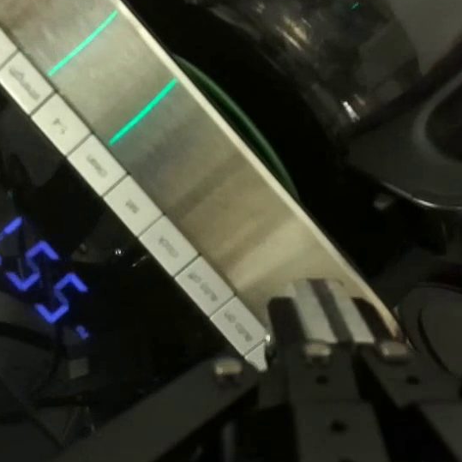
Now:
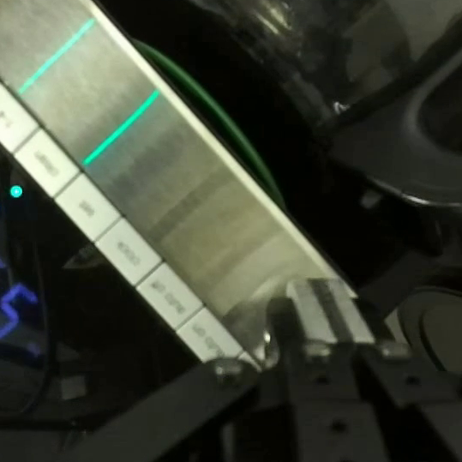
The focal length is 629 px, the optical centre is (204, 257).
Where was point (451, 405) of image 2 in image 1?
on the gripper
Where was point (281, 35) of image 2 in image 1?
[301, 48]
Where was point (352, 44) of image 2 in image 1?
[366, 58]
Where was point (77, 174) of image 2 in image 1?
[124, 176]
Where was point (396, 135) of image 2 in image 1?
[406, 143]
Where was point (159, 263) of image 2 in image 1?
[196, 256]
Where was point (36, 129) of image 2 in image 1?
[88, 136]
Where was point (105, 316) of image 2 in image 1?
[145, 303]
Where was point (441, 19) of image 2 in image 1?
[447, 37]
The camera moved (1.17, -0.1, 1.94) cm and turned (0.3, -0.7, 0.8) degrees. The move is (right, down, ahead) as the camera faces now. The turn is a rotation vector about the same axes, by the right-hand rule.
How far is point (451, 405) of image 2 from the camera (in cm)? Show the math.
Match in image 1: it moves with the camera, so can't triangulate
Depth ~ 10.4 cm
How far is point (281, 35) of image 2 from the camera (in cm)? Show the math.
Match in image 1: (301, 48)
Lens distortion: small
Corrected for the turn = (301, 48) rotated by (-0.3, 0.7, -0.8) degrees = (306, 50)
Parallax in x = 306 - 281 = 25 px
Pixels from centre = 306 - 204 = 102 px
Depth = (focal length * move right - pixels from centre * move ahead) / parallax = (629 * 1.17 - 102 * 1.94) / 25 = (735.93 - 197.88) / 25 = 538.05 / 25 = 21.5 cm
